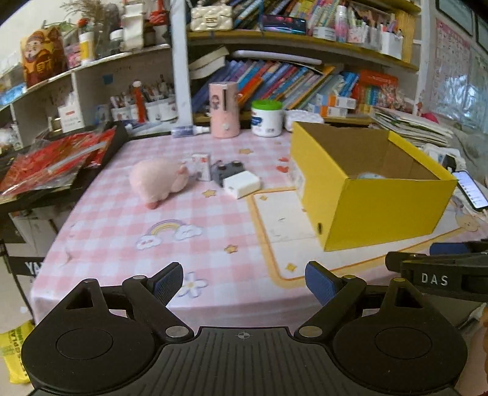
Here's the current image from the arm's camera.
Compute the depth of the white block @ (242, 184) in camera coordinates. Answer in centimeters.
40.4cm
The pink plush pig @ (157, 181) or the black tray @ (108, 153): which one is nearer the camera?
the pink plush pig
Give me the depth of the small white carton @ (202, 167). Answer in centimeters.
43.8cm
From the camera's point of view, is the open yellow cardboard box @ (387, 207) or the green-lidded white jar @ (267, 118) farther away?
the green-lidded white jar
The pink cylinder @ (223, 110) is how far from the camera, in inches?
23.5in
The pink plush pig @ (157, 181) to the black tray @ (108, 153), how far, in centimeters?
32.7cm
